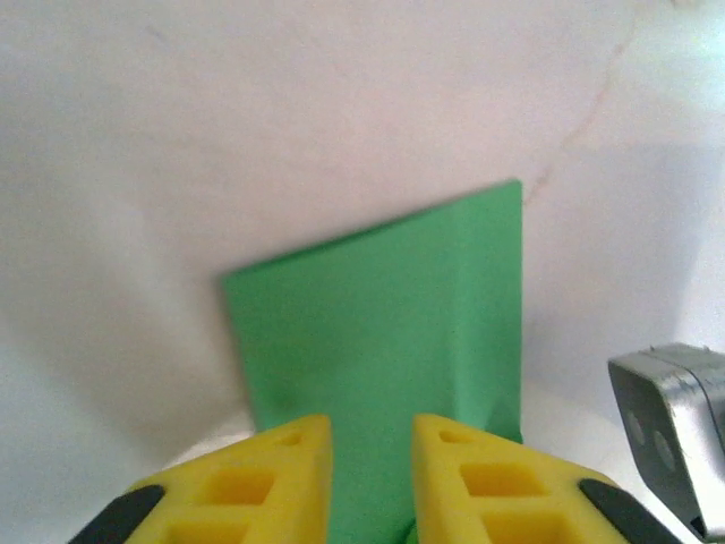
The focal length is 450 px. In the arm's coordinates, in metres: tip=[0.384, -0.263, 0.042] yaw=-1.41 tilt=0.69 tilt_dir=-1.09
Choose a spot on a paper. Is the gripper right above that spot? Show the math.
Paper: pixel (385, 306)
Spot straight below the gripper: (316, 396)
Error right in the image ≈ 0.021 m
Error up in the image ≈ 0.019 m
Image right, in the arm's axes = (cos(yaw), sin(yaw)) = (cos(-1.41), sin(-1.41)) = (0.160, -0.987)
Image up, in the arm's axes = (-sin(yaw), cos(yaw)) = (0.987, 0.160)
Move = error right * image right + error up * image up = 0.021 * (0.160, -0.987) + 0.019 * (0.987, 0.160) = (0.022, -0.018) m
Target = tip + move = (0.384, -0.263) + (0.022, -0.018) = (0.406, -0.281) m
Length of the move = sqrt(0.022^2 + (-0.018)^2) = 0.028 m
Lined up (within 0.02 m)? 0.028 >= 0.02, so no
